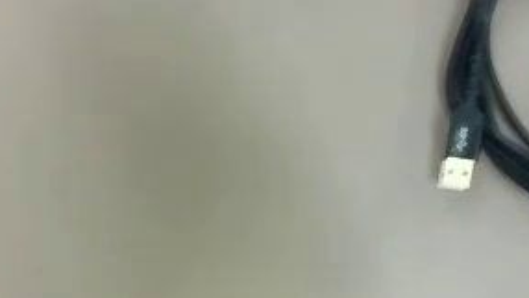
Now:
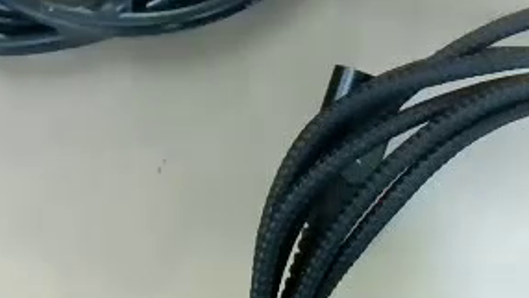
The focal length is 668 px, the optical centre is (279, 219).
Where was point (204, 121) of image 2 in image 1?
out of view
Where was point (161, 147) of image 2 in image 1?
out of view
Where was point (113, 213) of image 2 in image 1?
out of view
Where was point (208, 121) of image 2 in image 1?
out of view
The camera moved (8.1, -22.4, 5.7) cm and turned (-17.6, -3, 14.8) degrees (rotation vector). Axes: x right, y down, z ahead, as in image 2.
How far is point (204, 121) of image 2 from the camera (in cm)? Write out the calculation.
Same point in image 1: out of view, so can't triangulate
Depth by eye ≈ 17.2 cm
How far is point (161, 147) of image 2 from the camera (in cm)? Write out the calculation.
Same point in image 1: out of view, so can't triangulate
Depth by eye ≈ 17.4 cm
